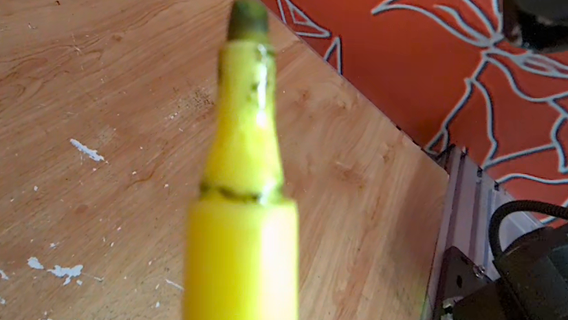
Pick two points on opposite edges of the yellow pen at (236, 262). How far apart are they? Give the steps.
Physical size ≈ 1.4 cm
Opposite edges: (186, 262), (296, 263)
Size in the image = √((296 - 186)² + (263 - 262)²) = 110 px
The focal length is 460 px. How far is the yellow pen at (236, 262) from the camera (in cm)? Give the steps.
Depth = focal length · physical size / size in the image = 460 · 1.4 / 110 = 5.9 cm
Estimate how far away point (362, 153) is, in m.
0.533
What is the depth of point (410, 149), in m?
0.593
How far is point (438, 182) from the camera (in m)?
0.577
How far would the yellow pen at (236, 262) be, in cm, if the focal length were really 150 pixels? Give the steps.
Depth = focal length · physical size / size in the image = 150 · 1.4 / 110 = 1.9 cm
